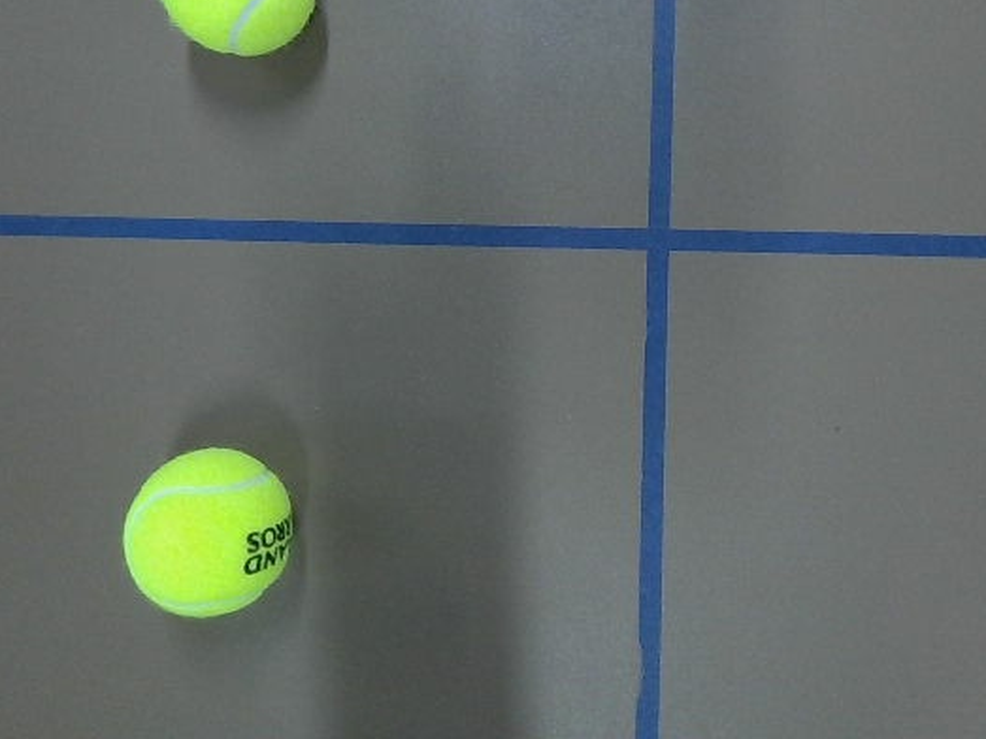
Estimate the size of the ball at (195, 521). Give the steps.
Physical size ≈ 6.4 cm
Edges: (152, 478), (262, 588)
Size in the image = √((262 - 152)² + (588 - 478)²) = 156 px
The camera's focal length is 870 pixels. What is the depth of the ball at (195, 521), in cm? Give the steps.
Distance = focal length × physical size / size in the image = 870 × 6.4 / 156 = 35.7 cm
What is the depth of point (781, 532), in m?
0.392
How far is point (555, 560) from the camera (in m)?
0.397
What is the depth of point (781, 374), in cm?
39.8
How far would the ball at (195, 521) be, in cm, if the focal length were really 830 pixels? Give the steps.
Distance = focal length × physical size / size in the image = 830 × 6.4 / 156 = 34.1 cm
